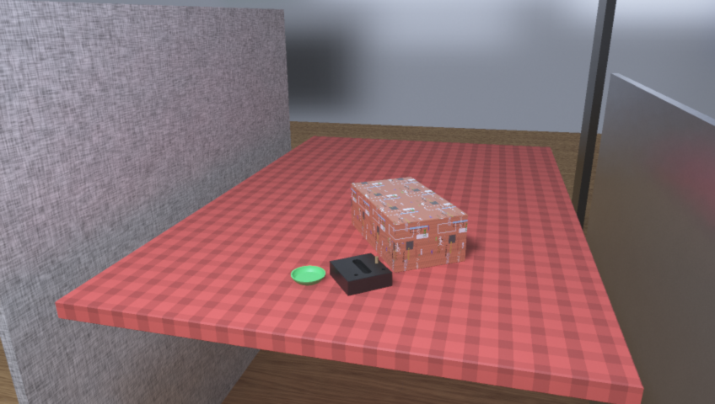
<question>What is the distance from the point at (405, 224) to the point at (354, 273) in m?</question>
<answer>0.11 meters</answer>
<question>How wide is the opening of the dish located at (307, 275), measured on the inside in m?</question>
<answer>0.05 meters</answer>
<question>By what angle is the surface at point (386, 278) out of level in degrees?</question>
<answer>89°</answer>
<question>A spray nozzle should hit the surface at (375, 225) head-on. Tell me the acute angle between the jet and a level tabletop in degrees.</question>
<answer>0°</answer>
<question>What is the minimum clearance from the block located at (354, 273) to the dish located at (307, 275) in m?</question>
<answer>0.01 meters</answer>
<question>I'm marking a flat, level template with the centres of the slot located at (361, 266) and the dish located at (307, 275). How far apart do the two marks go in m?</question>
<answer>0.08 meters</answer>
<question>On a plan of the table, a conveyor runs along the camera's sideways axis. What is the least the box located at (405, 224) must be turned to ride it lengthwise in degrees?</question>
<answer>72°</answer>
